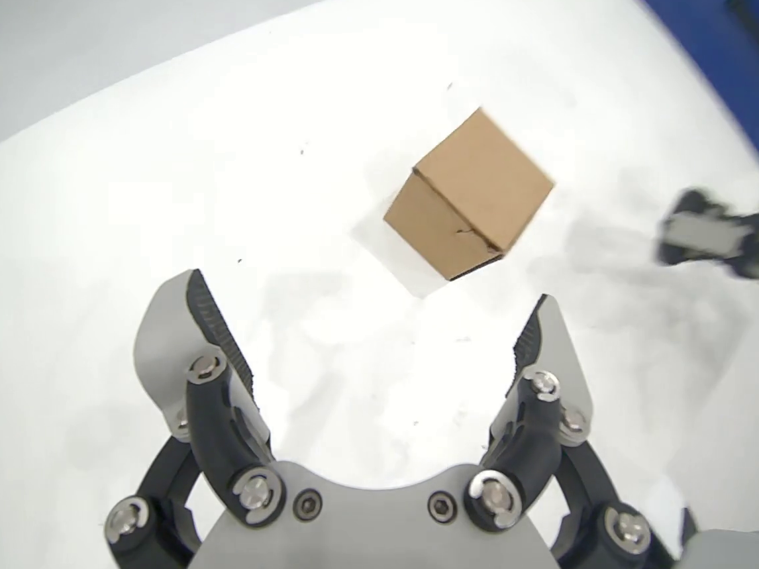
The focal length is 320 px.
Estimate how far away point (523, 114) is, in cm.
34.7
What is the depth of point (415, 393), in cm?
25.9
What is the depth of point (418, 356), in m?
0.27
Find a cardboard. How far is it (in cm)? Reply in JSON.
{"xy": [467, 201], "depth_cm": 21.2}
